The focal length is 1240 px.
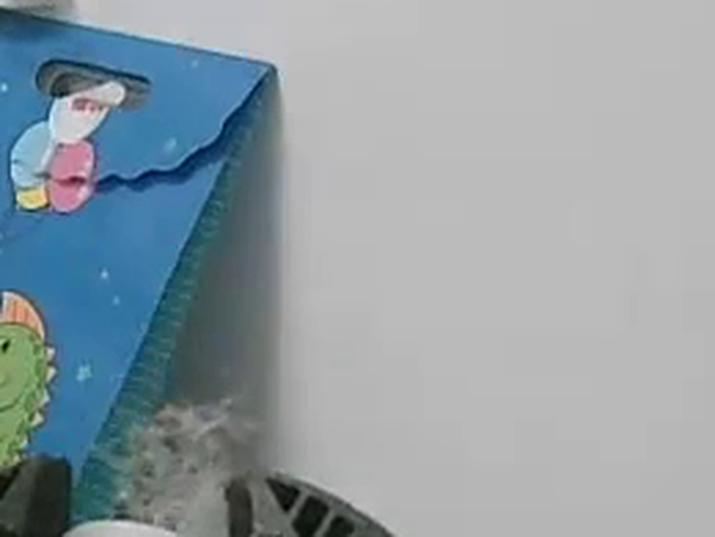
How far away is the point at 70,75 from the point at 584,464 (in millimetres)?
305

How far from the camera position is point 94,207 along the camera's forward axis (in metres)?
0.567

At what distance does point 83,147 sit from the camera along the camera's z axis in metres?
0.582

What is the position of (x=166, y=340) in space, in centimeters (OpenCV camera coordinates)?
(-8.4, 3.2, 54.3)

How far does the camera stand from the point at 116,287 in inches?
21.47

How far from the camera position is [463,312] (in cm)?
52.9

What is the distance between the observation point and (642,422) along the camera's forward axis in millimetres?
494

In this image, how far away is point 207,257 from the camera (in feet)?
1.985

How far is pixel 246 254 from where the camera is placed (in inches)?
23.25

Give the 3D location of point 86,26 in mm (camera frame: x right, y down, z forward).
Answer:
(-138, -124, 620)

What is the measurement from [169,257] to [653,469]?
8.51 inches

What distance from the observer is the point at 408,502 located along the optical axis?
56.8 centimetres

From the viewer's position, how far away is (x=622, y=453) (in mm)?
502

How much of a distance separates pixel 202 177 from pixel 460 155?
4.55 inches

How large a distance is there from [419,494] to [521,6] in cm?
22.0

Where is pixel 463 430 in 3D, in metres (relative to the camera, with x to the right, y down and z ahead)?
(0.045, 0.070, 0.542)

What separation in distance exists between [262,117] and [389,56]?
73 millimetres
